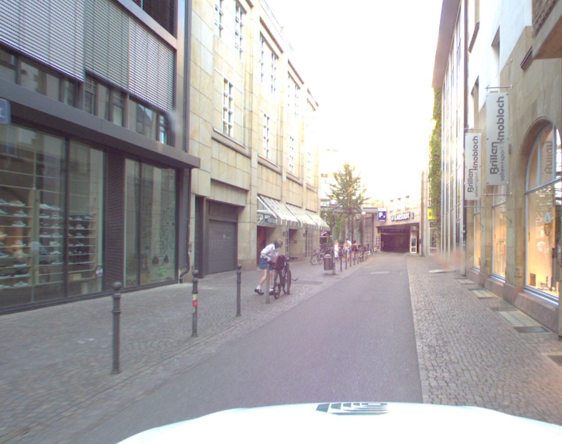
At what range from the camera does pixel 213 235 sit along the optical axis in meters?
19.5

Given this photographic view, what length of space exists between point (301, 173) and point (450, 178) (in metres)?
11.8

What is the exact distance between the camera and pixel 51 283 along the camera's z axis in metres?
10.4

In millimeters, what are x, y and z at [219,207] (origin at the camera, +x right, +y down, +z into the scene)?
(-2586, -619, 19787)

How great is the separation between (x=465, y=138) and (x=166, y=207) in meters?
10.1

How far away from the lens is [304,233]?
104 ft

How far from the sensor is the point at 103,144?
38.2 ft

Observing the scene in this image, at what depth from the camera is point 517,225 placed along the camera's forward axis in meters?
9.05

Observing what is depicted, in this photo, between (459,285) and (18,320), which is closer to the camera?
(18,320)

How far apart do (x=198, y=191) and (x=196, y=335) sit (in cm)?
989

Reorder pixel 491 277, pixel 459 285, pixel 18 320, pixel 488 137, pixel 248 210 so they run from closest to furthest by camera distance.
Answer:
pixel 18 320, pixel 488 137, pixel 491 277, pixel 459 285, pixel 248 210

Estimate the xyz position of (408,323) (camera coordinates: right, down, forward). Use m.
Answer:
(2.34, 1.82, 7.62)

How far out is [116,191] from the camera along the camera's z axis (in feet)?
40.2

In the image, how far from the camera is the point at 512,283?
9.27m

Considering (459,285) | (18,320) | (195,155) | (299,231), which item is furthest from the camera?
(299,231)

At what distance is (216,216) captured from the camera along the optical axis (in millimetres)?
19460

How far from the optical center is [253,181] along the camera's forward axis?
21961 millimetres

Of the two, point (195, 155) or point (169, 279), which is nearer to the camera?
point (169, 279)

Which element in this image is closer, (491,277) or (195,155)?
(491,277)

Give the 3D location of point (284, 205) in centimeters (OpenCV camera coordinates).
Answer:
(37, -97, 2704)

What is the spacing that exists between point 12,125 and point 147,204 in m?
11.9

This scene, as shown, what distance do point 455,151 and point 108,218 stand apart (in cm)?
1568

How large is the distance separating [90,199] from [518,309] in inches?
417
